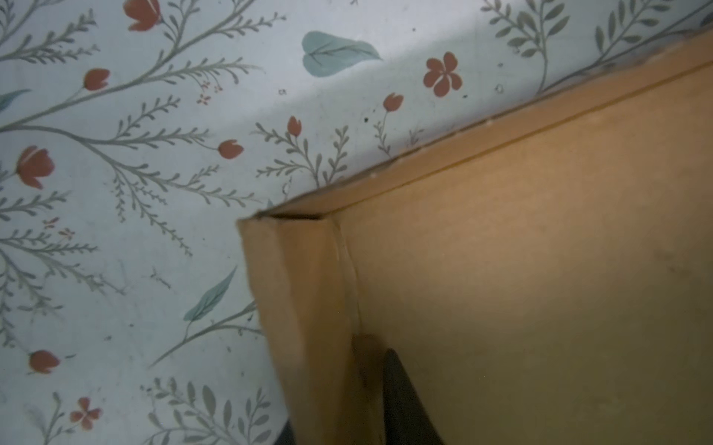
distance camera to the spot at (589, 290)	9.6 cm
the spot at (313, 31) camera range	10.4 cm
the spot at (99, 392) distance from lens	10.2 cm
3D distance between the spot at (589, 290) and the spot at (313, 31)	14.6 cm
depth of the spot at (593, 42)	10.5 cm
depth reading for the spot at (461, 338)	9.7 cm
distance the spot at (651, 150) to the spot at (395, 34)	10.7 cm
